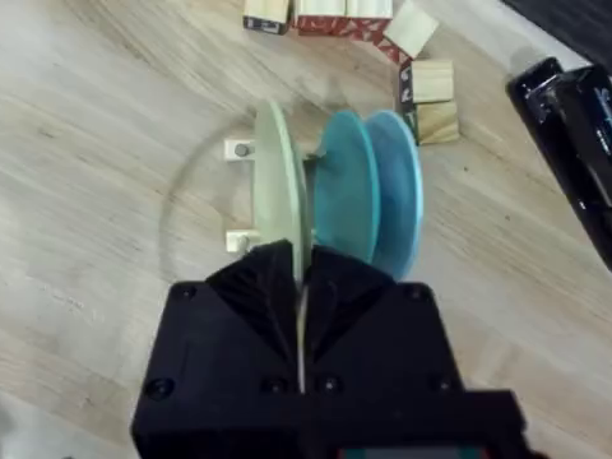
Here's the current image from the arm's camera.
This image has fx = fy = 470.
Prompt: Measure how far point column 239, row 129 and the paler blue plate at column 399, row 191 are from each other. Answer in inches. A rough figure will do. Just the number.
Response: 6

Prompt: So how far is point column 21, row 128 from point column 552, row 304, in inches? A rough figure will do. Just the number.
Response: 17

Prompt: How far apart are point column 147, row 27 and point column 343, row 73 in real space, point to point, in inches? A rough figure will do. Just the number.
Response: 6

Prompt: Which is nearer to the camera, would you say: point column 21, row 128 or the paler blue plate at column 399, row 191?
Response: paler blue plate at column 399, row 191

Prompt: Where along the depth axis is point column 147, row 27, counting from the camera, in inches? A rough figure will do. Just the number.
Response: 13

